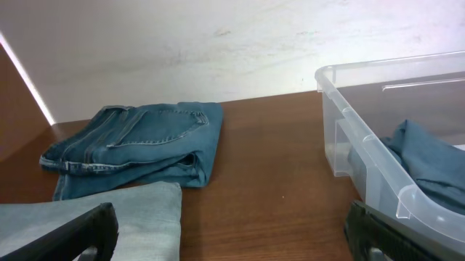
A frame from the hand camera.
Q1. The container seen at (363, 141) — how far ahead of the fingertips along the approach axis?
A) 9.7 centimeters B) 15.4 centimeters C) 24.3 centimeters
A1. A)

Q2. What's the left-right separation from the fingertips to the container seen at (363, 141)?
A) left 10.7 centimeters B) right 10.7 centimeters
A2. B)

